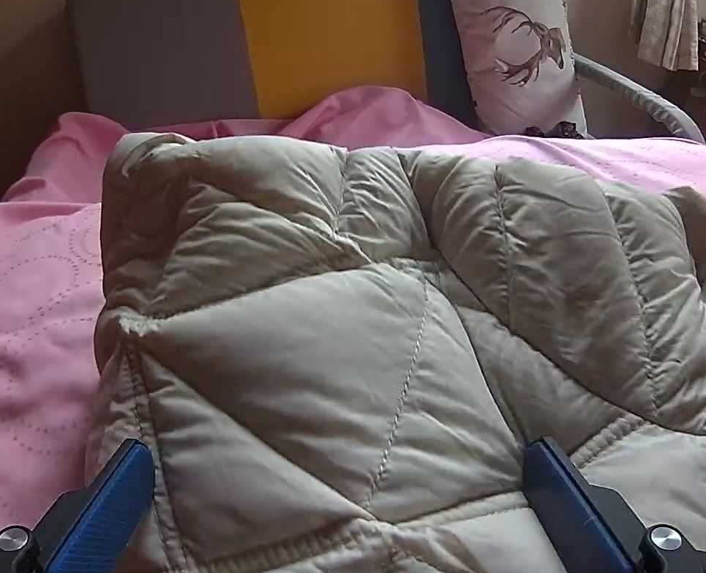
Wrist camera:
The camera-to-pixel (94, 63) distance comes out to 79.4 cm.
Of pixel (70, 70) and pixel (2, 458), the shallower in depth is pixel (2, 458).
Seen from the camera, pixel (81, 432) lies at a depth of 22.3 cm.
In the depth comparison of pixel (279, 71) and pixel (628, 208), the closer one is pixel (628, 208).
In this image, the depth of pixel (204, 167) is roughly 13.3 cm.
